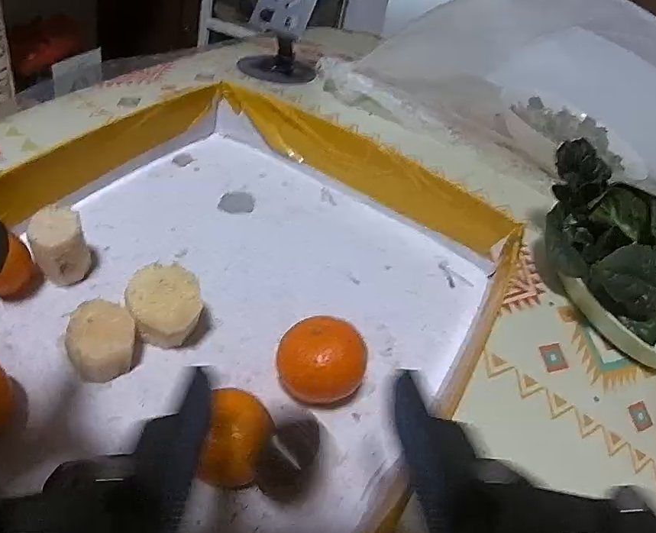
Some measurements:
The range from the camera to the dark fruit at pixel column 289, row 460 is seven inches.
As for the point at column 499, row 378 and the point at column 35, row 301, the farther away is the point at column 499, row 378.
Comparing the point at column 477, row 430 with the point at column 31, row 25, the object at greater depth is the point at column 31, row 25.
